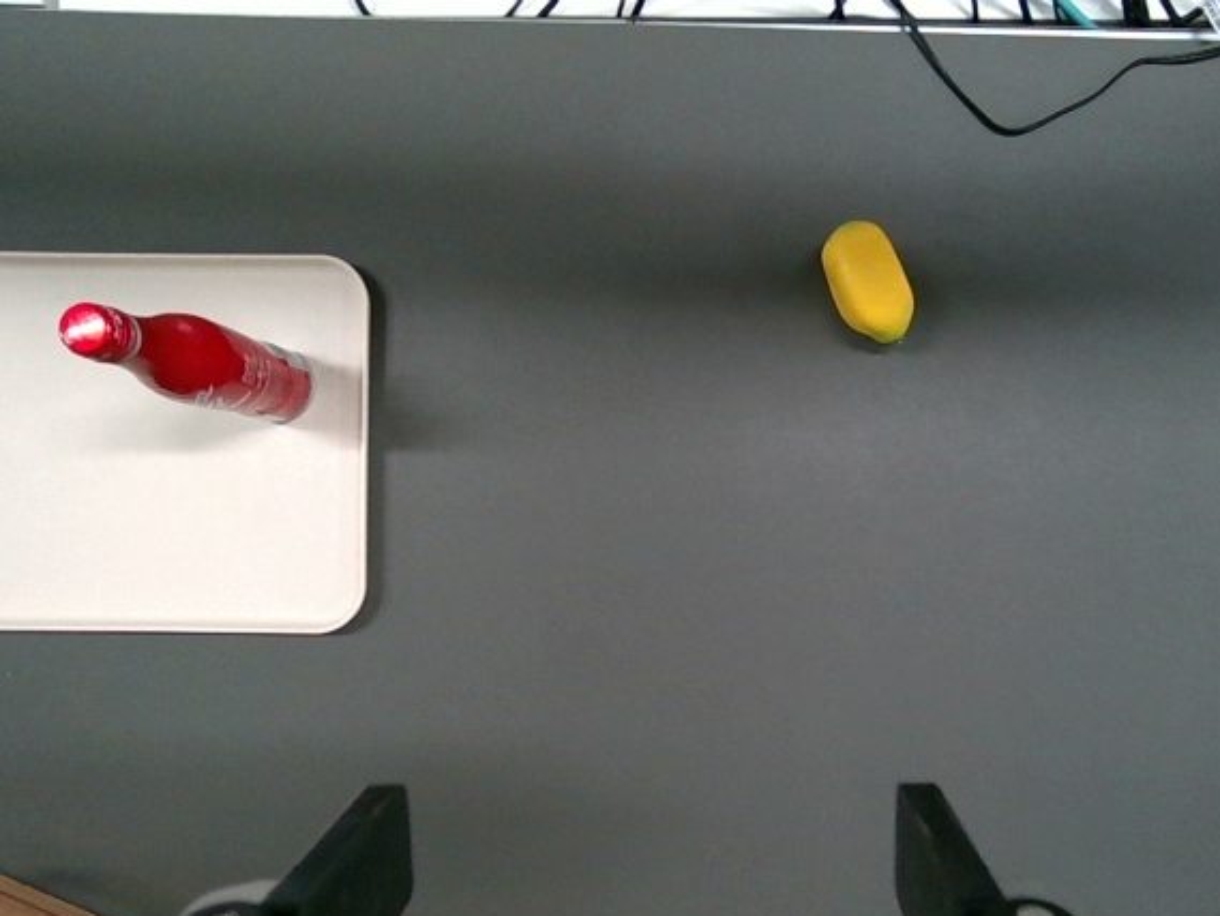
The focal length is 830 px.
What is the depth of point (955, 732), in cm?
59.3
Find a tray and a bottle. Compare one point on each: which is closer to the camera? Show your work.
Tray: pixel (155, 513), depth ≈ 58.8 cm
Bottle: pixel (194, 359), depth ≈ 46.1 cm
Compare the depths: 46.1 < 58.8
Closer: bottle
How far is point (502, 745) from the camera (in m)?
0.589
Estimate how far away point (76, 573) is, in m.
0.586
